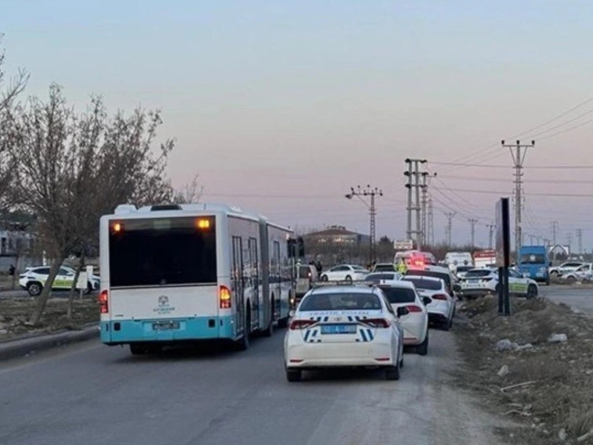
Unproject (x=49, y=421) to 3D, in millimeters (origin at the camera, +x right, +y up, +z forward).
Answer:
(-3046, -2455, 13491)

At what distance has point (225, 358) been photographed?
74.7 feet

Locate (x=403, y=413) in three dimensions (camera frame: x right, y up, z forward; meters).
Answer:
(1.34, -2.40, 13.89)

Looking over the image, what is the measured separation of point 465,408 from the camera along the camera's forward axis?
14.9m

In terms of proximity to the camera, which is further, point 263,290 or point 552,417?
point 263,290

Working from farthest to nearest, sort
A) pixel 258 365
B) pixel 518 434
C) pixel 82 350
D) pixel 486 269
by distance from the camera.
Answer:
pixel 486 269 → pixel 82 350 → pixel 258 365 → pixel 518 434

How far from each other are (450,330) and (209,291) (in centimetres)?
1224

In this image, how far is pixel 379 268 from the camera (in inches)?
2551

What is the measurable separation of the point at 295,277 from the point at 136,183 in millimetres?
6626

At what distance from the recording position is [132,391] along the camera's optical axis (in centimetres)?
1686

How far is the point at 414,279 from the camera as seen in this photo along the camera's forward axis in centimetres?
3187

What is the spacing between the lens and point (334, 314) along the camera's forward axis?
56.7 feet

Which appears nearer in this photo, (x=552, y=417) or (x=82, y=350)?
(x=552, y=417)

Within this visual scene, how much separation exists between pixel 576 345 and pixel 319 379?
7.34 m

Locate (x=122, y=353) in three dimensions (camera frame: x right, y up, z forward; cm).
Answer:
(-398, -299, 2509)

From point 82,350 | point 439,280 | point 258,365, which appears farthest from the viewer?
point 439,280

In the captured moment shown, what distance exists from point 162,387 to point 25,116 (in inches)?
684

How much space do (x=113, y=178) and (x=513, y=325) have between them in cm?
1363

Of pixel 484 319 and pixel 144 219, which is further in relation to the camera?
pixel 484 319

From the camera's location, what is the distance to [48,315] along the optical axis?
39.0 metres

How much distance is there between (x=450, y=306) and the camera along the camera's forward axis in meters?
32.7

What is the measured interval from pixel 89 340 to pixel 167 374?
1057 centimetres

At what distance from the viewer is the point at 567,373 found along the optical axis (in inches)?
689
